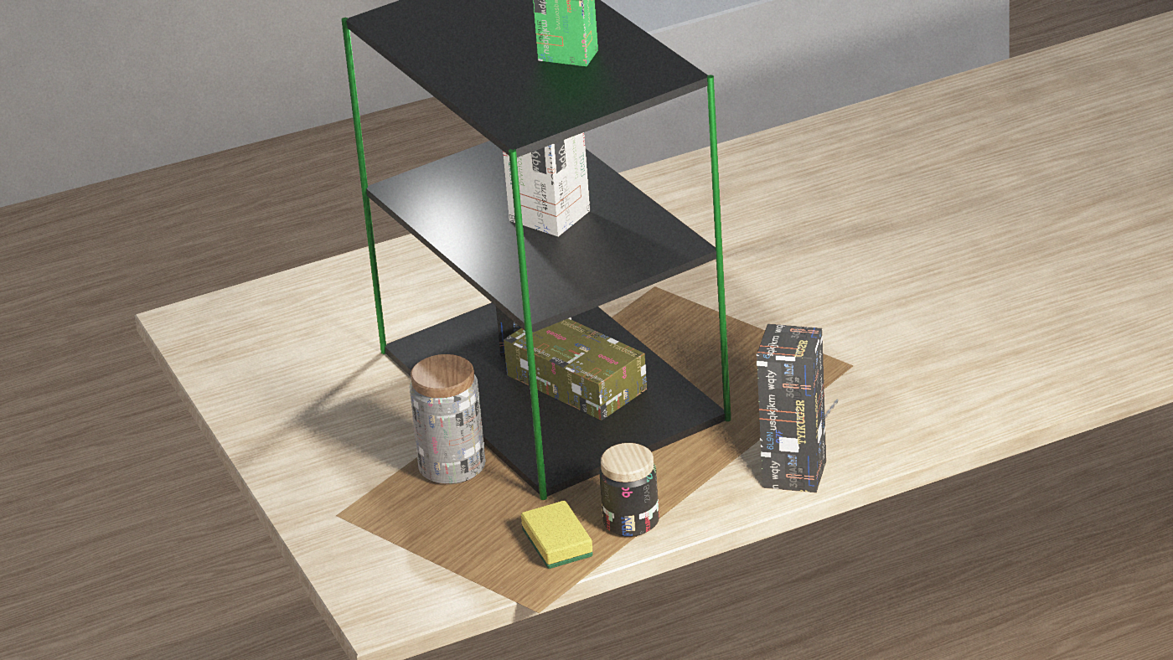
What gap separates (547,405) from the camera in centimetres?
438.0

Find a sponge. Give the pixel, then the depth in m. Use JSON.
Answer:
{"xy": [556, 534], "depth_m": 4.129}

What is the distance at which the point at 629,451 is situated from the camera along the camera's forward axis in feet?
13.580

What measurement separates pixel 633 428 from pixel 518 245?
0.398 m

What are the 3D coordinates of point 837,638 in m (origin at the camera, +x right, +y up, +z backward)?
(0.388, -0.478, -5.316)

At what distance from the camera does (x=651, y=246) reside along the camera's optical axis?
422.3 centimetres

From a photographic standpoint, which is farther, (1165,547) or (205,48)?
(205,48)

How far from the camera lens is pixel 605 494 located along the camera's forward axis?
4.135 m

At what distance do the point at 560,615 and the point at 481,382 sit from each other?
1.052 meters

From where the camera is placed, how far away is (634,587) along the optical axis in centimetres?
545.5

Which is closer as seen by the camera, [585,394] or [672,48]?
[585,394]

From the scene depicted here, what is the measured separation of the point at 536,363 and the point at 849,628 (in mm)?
1141

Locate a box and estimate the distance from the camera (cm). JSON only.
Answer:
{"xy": [792, 407], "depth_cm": 414.4}

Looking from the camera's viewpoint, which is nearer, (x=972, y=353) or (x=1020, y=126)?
(x=972, y=353)

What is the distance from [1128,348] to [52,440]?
86.39 inches

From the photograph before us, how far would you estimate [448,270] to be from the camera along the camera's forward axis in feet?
15.368

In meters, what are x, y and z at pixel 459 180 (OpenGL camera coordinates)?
(-0.162, 0.191, -4.383)

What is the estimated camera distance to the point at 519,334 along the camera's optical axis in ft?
14.490

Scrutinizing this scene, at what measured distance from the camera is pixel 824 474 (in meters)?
4.239
